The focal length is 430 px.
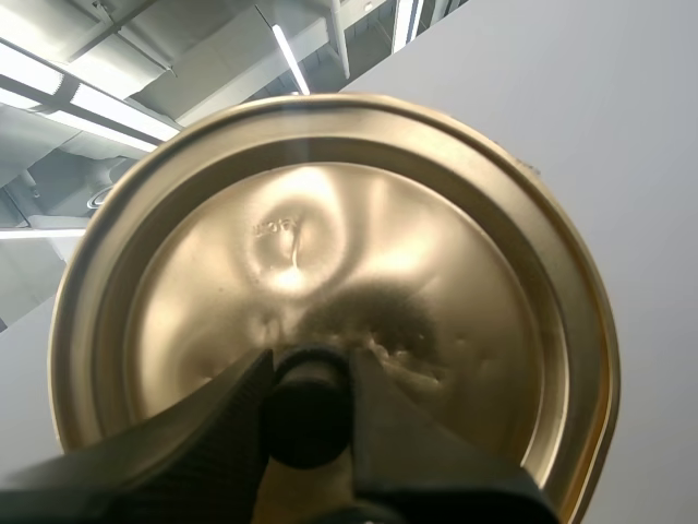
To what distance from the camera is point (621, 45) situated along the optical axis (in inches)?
12.20

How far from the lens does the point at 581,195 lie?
31.2 cm

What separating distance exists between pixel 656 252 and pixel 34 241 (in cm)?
271.3

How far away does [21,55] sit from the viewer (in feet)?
4.138

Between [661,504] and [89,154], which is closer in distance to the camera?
[661,504]

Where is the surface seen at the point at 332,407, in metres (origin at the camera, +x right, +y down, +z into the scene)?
(-0.007, 0.039, 0.112)

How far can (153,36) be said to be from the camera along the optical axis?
1721 mm

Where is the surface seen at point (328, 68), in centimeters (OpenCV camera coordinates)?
(-16.4, -112.7, 247.1)

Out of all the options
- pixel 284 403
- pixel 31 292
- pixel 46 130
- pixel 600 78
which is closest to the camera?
pixel 284 403

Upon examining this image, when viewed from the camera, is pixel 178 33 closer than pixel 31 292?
Yes

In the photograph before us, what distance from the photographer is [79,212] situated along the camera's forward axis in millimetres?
2158

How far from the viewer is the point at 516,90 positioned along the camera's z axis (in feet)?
1.012

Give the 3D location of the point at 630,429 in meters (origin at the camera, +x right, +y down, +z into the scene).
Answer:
(0.230, 0.142, 0.352)

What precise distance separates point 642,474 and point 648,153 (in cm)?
26.7

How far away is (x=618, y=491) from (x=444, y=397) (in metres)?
0.329

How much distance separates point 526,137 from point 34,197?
255.5 cm

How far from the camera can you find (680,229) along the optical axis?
1.031 ft

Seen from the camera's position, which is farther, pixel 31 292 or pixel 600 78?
pixel 31 292

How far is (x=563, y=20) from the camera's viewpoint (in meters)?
0.311

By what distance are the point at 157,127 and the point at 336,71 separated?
1.146 metres

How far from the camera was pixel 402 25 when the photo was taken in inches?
86.05

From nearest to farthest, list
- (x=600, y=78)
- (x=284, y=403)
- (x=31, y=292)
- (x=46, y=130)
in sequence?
1. (x=284, y=403)
2. (x=600, y=78)
3. (x=46, y=130)
4. (x=31, y=292)

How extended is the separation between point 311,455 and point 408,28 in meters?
2.431
